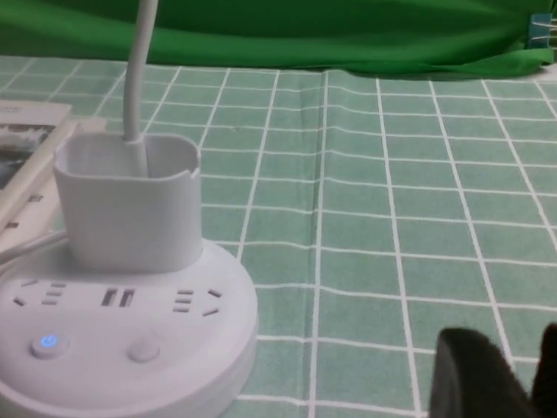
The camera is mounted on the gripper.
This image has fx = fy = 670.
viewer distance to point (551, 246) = 421 millimeters
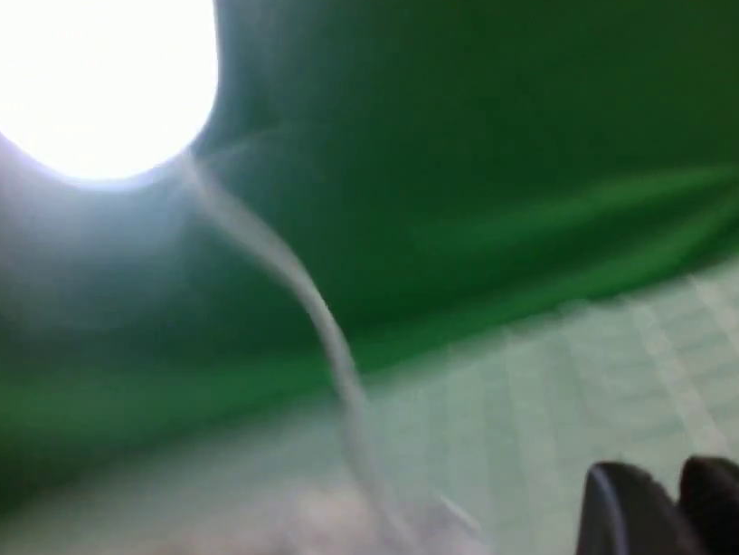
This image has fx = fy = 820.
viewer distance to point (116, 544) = 672 millimeters
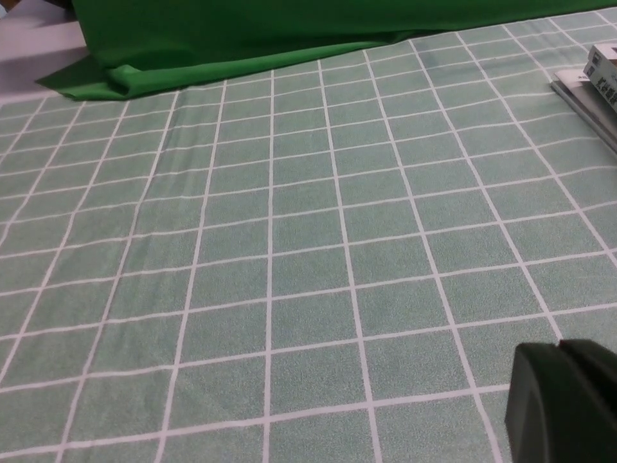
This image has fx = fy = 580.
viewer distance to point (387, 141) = 460 millimeters
